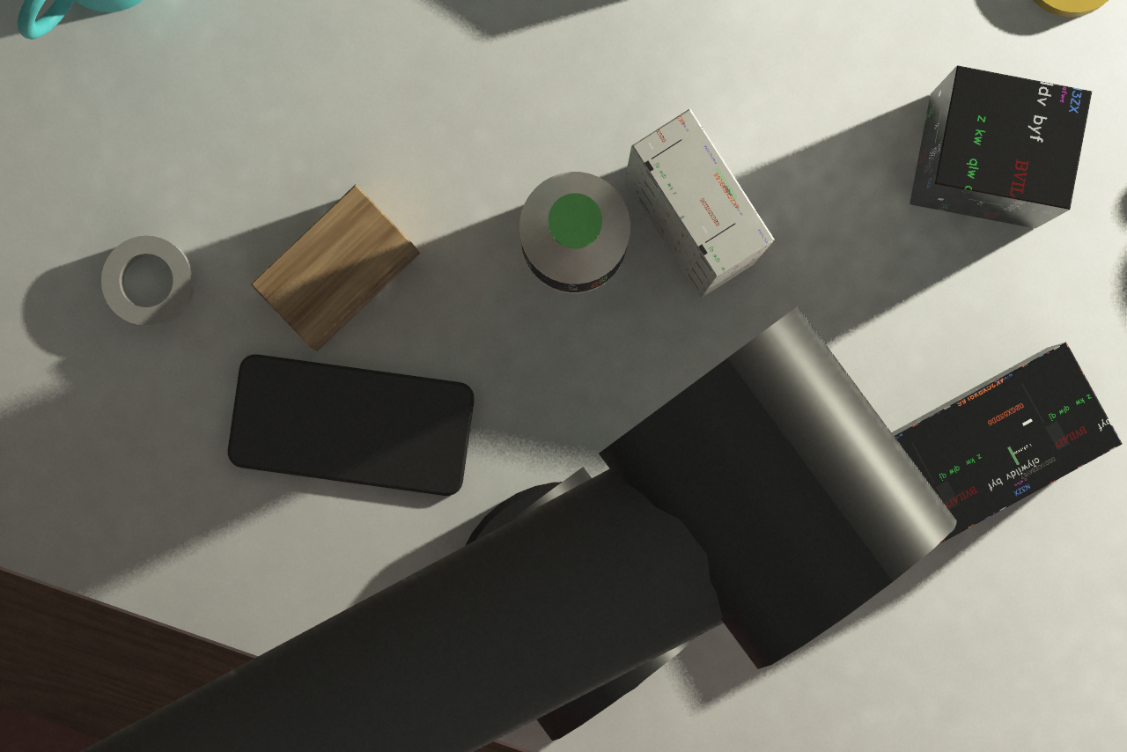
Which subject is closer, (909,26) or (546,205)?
(546,205)

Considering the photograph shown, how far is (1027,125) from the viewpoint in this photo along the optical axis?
1.784 m

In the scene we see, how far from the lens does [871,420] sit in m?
1.299

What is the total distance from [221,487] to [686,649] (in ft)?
0.967

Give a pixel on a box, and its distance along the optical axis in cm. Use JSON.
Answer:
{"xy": [1000, 147], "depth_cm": 178.4}

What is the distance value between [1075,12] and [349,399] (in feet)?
1.611

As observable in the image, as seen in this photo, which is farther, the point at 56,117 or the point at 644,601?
the point at 56,117

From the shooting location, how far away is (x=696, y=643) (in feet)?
6.250

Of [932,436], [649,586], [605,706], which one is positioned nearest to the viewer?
[649,586]

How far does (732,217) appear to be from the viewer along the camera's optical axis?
1.718 metres

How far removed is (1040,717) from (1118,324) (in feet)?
0.787

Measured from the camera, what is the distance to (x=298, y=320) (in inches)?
73.36

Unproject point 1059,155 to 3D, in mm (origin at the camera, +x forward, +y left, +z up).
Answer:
(1783, -278, 123)

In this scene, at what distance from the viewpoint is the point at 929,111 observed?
190.1 centimetres

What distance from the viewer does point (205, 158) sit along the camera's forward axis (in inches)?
75.40

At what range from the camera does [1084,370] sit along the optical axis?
191.1cm

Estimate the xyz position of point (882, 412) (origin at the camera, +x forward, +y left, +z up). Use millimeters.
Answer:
(1910, -191, -22)

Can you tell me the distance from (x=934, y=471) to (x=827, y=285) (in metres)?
0.145
